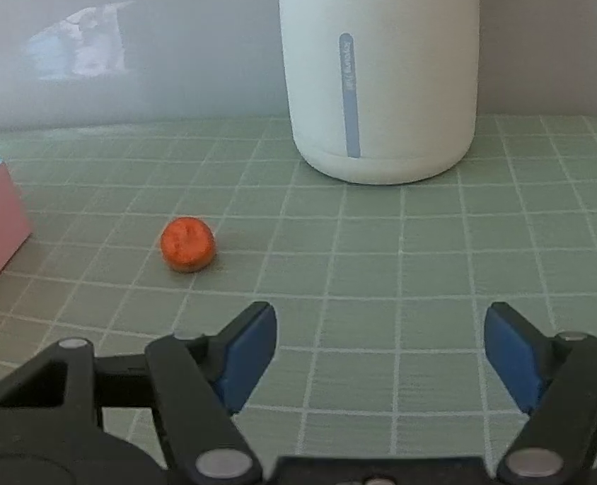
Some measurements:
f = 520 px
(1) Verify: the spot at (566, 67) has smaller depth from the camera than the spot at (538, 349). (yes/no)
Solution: no
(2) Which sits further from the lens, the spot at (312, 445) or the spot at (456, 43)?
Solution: The spot at (456, 43) is deeper.
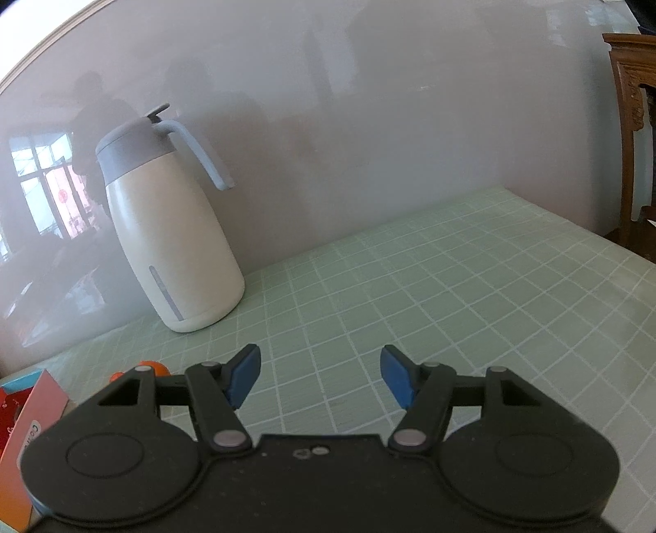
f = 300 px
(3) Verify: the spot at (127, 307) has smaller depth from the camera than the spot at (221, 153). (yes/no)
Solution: no
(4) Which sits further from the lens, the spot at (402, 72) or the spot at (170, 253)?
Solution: The spot at (402, 72) is deeper.
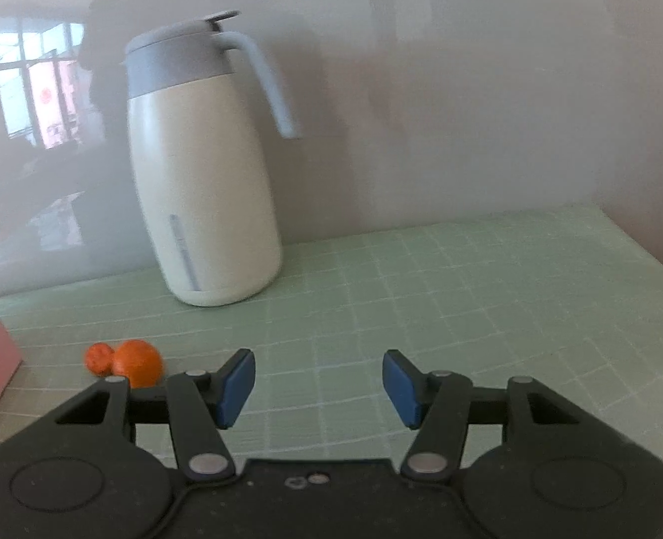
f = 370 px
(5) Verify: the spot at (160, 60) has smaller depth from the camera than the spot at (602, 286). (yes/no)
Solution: yes
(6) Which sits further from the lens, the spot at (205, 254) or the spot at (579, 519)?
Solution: The spot at (205, 254) is deeper.
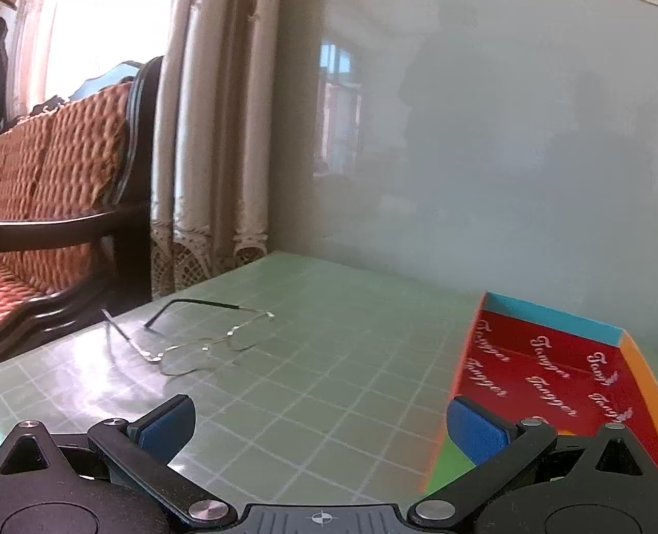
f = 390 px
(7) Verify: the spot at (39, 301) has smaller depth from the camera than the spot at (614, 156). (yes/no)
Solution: no
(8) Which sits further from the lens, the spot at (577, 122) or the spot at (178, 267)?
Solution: The spot at (178, 267) is deeper.
